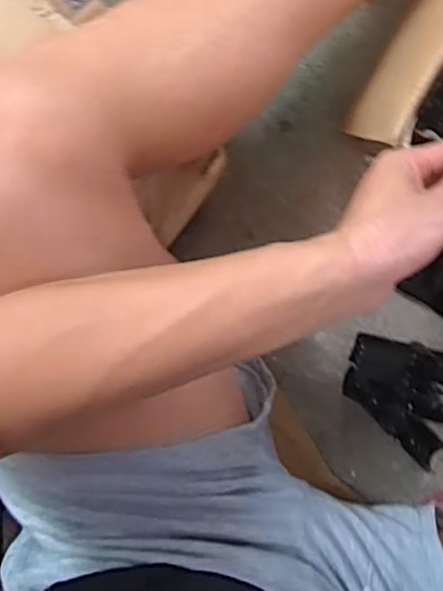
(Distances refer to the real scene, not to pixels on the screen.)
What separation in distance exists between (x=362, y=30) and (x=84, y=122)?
32.4cm

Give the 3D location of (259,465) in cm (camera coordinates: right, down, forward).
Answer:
(3.7, 13.7, 57.2)

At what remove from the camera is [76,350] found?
0.335 metres

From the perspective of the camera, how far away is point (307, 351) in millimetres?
649

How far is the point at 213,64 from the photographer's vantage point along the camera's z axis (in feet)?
1.257

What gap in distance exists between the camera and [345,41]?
0.553 meters

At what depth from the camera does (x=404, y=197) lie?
0.362 m

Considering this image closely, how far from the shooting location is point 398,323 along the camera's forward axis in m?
0.636

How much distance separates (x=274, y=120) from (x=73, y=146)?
0.271 meters

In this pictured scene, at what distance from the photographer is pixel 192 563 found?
46.8cm

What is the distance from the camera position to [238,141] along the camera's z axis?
0.587 meters

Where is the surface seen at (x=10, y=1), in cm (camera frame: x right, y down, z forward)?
(-15.0, -20.8, 42.5)

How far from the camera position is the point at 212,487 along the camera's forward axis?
1.661 feet

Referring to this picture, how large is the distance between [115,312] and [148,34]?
179 millimetres

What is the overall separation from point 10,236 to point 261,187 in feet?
0.976

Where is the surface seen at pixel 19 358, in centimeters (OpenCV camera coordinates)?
(-9.6, 2.6, 33.2)

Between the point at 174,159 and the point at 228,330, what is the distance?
0.132 m

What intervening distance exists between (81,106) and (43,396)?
15.8 centimetres
